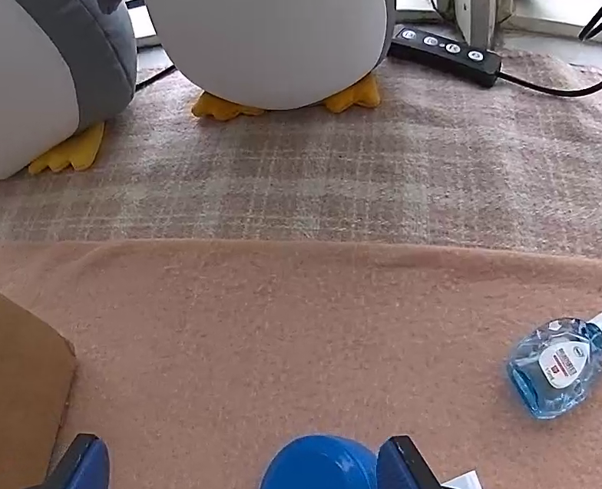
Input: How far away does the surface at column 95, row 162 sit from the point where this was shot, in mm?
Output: 268mm
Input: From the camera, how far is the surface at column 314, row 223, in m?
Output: 0.212m
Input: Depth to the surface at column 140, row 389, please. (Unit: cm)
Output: 18.0cm
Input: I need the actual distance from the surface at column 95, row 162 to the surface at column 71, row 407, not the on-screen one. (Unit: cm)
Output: 15.3cm
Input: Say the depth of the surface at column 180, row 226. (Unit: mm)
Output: 225mm
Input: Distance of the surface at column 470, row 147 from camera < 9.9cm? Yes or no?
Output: No
